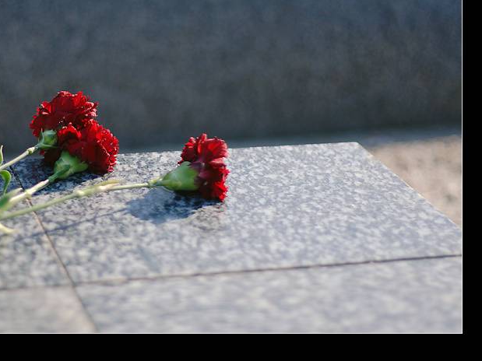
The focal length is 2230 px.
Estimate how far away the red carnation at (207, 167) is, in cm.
169.5
